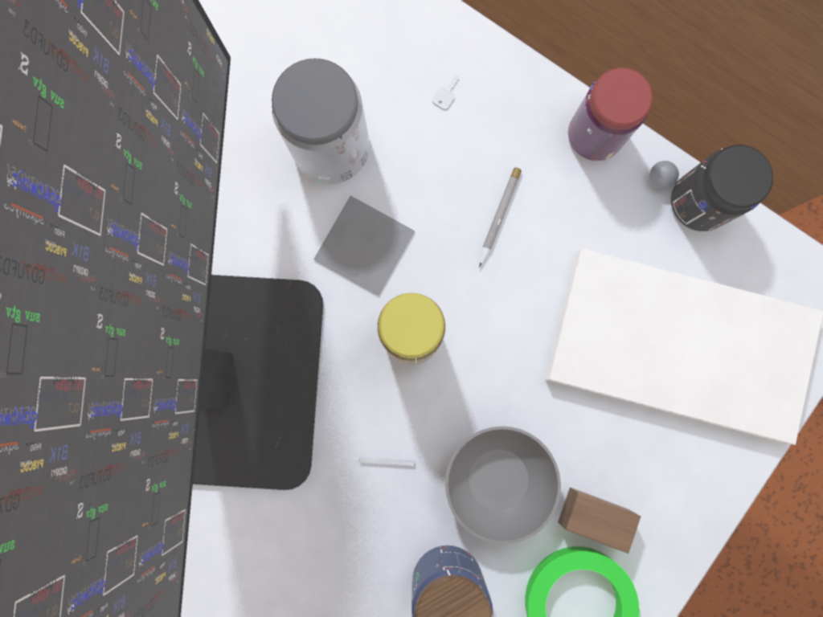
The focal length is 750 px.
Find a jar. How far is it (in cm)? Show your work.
Location: (610, 113)
Opposite edges: (584, 98), (635, 129)
Size in the image = √((635 − 584)² + (129 − 98)²) = 60 px
Real size ≈ 5.8 cm
Distance from the camera = focal length × real size / size in the image = 750 × 5.8 / 60 = 72.5 cm
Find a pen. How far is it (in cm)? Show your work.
Location: (500, 213)
Opposite edges: (479, 267), (518, 168)
Size in the image = √((518 − 479)² + (267 − 168)²) = 106 px
Real size ≈ 11.5 cm
Distance from the camera = focal length × real size / size in the image = 750 × 11.5 / 106 = 81.4 cm
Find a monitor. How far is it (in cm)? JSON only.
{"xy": [128, 310], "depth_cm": 47.2}
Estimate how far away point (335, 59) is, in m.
0.827
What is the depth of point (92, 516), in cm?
43.7
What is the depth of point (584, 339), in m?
0.770
